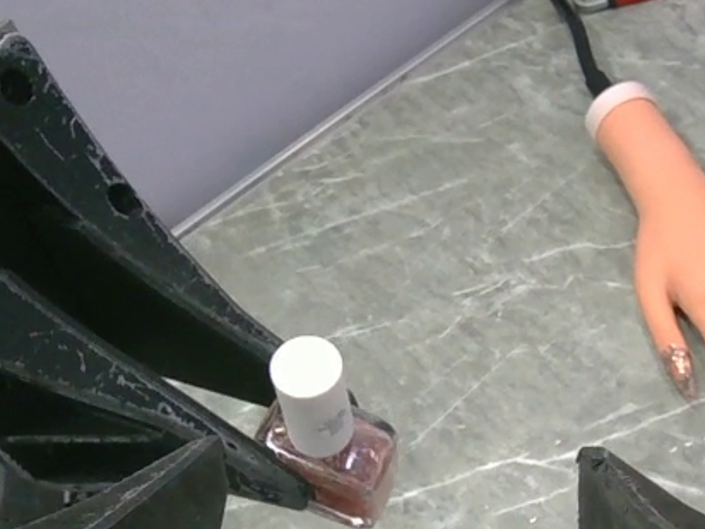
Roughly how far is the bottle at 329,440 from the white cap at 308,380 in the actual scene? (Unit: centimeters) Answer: 2.6 cm
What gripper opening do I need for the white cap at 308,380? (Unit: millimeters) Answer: 15 mm
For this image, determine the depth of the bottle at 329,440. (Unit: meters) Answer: 0.181 m
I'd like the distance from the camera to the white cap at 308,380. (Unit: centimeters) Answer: 15.9 cm
